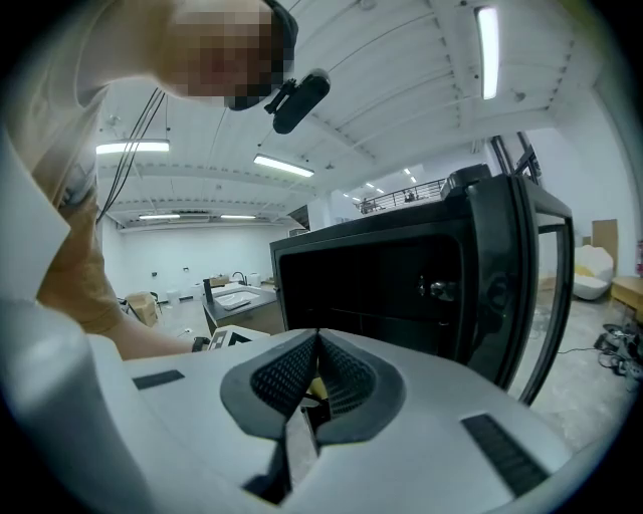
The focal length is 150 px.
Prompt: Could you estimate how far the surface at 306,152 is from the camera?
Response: 2.50 meters.

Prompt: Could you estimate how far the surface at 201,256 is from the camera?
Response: 4.37 meters.

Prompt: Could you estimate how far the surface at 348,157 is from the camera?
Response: 2.76 meters.

